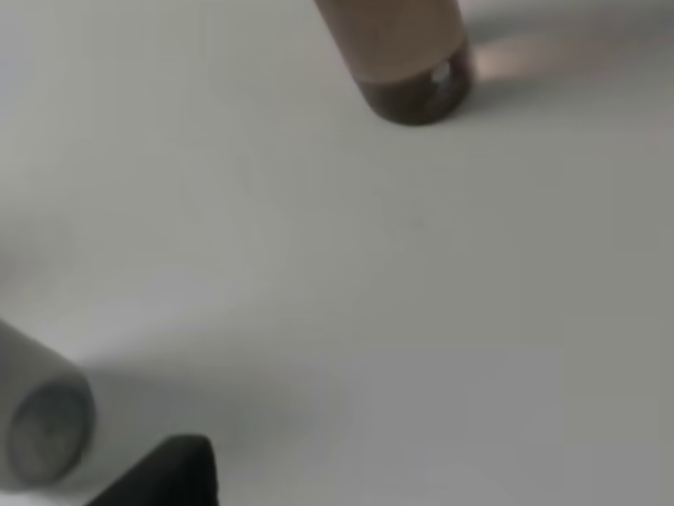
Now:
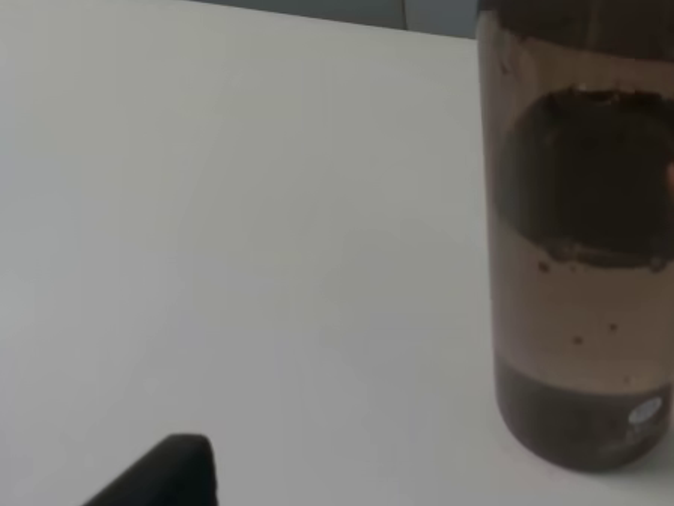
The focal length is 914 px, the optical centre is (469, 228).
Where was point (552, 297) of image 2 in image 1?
[351, 15]
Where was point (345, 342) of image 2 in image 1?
[258, 96]
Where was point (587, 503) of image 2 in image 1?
[434, 144]
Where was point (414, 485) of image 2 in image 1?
[326, 166]
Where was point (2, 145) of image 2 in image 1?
out of view
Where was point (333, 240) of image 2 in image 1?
[230, 31]
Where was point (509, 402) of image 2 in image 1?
[368, 97]
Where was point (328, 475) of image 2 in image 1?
[271, 176]
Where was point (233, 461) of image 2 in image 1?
[210, 186]
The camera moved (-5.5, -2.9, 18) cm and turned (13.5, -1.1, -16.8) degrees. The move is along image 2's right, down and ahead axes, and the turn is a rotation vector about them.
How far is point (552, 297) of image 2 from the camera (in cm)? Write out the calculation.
In image 1: (351, 15)
Lens distortion: small
Without the rotation = (351, 15) rotated by (-13.5, 1.1, 16.8) degrees = (405, 210)
Disparity in x = 405 - 552 = -147 px
Pixels from centre = 405 - 469 = -64 px
Depth = (focal length × move right - pixels from centre × move ahead) / disparity = (914 × (-5.5) - (-64) × 18) / (-147) = (-5027 - (-1152)) / (-147) = -3875 / (-147) = 26.4 cm
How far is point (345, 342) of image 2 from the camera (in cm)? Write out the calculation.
In image 1: (258, 96)
Lens distortion: small
Without the rotation = (258, 96) rotated by (-13.5, 1.1, 16.8) degrees = (294, 258)
Disparity in y = 258 - 342 = -84 px
Pixels from centre = 258 - 228 = 30 px
Depth = (focal length × move down - pixels from centre × move ahead) / disparity = (914 × (-2.9) - 30 × 18) / (-84) = (-2650.6 - 540) / (-84) = -3190.6 / (-84) = 38.0 cm
